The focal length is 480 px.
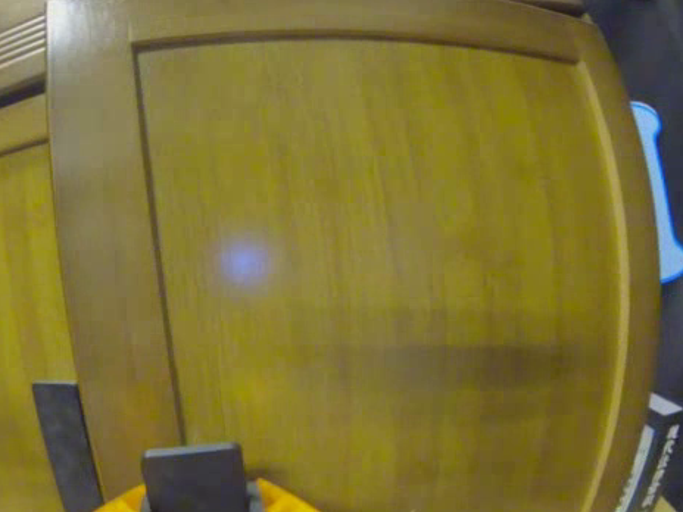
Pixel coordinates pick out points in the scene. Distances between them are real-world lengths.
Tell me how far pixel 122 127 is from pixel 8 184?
0.15 metres

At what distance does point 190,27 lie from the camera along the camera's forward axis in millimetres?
156

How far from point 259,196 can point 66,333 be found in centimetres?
16.7

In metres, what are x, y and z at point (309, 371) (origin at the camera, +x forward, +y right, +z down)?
(0.159, -0.010, 0.045)

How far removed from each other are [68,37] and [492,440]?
24.0cm

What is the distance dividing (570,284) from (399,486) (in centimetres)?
11.0

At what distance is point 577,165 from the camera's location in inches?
6.96

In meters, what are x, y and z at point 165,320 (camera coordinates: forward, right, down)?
(0.151, -0.060, 0.025)

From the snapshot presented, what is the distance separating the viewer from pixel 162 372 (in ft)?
0.49

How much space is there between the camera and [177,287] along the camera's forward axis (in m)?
0.15

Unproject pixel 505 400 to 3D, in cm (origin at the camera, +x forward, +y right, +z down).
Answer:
(17.0, 6.8, 6.0)

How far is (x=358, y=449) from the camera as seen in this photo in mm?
160

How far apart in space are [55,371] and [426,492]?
22.3cm

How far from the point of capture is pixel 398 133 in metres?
0.17

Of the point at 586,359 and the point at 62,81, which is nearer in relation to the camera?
the point at 62,81

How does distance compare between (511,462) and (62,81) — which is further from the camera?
(511,462)

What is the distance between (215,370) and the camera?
0.506 feet

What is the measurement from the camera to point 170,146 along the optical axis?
6.10 inches

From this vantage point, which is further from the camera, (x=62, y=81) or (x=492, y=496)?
(x=492, y=496)

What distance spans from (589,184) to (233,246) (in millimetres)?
147

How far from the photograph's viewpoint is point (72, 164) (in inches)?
5.67
